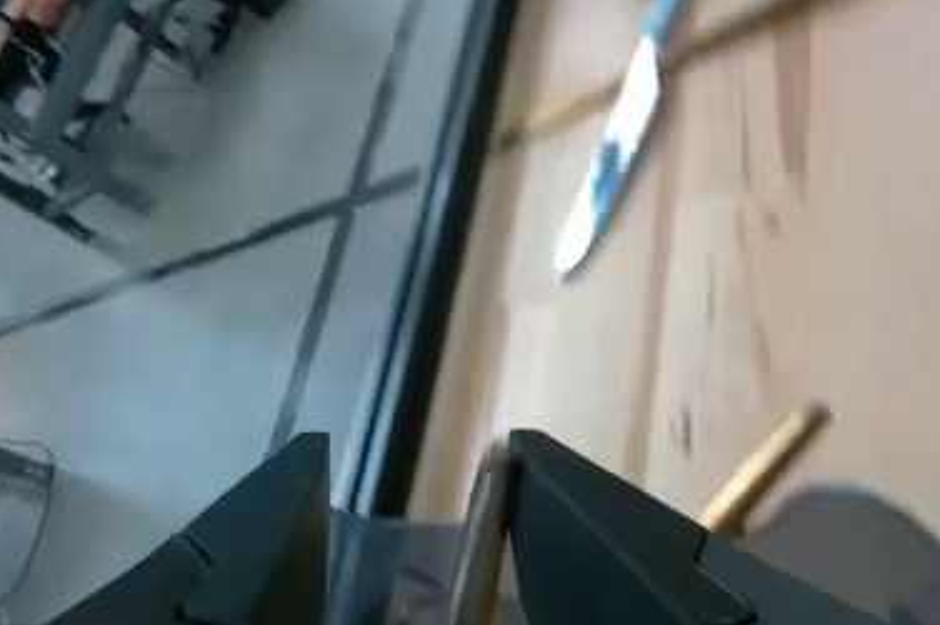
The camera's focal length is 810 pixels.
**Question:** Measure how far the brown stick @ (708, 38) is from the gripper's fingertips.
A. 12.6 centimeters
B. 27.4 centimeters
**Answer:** B. 27.4 centimeters

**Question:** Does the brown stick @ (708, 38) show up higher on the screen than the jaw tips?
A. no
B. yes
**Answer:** B. yes

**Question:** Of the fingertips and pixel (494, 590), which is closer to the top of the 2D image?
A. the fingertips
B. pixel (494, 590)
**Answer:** A. the fingertips

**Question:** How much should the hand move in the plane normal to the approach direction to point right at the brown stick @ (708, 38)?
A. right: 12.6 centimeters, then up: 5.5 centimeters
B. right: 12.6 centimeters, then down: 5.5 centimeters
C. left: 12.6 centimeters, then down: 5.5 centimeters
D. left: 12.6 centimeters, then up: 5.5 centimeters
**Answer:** A. right: 12.6 centimeters, then up: 5.5 centimeters

